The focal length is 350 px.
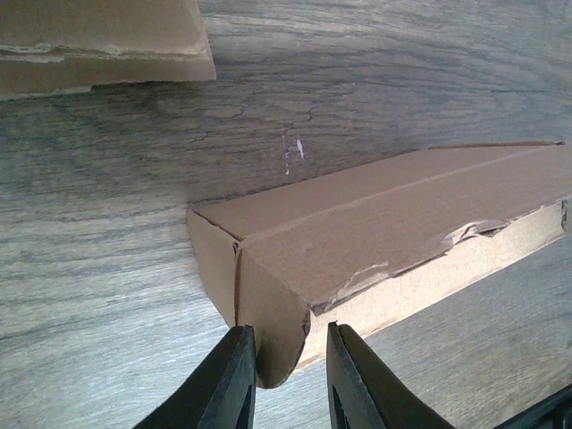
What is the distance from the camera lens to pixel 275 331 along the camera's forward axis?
8.9 cm

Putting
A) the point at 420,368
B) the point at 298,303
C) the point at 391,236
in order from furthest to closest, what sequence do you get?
the point at 420,368, the point at 391,236, the point at 298,303

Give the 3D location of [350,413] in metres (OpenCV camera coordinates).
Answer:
(0.012, 0.038, 0.067)

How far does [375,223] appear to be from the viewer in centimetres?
10.4

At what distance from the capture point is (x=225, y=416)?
0.201 ft

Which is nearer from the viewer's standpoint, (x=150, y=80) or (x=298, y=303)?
(x=298, y=303)

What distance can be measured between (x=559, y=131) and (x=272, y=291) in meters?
0.378

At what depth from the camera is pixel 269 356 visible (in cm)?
9.4

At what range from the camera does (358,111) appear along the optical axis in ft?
0.780

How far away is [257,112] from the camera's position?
0.207m

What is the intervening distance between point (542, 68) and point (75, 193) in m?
0.391

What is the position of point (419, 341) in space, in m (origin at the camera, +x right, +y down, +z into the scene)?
(0.101, 0.097, 0.272)

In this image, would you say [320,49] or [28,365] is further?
[320,49]

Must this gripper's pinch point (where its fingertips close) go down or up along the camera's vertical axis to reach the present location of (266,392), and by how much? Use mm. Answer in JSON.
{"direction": "down", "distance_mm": 75}

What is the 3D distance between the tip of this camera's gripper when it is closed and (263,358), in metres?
0.010

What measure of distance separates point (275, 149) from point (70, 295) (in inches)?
5.30

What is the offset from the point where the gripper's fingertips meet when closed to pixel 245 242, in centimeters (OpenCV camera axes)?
(-1.4, -2.7, 1.1)

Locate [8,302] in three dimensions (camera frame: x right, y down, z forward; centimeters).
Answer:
(-13.1, 3.9, 16.1)

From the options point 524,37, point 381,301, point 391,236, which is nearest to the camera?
point 391,236

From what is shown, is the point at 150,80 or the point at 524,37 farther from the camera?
the point at 524,37

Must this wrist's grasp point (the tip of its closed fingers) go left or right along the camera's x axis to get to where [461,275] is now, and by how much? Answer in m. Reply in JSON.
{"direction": "right", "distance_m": 0.072}

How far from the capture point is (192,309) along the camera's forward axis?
0.197 m

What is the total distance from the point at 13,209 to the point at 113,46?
0.089 meters

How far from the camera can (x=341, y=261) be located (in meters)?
0.085

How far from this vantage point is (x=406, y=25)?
0.251 m

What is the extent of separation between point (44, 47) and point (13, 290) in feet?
0.360

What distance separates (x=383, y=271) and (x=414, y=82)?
222mm
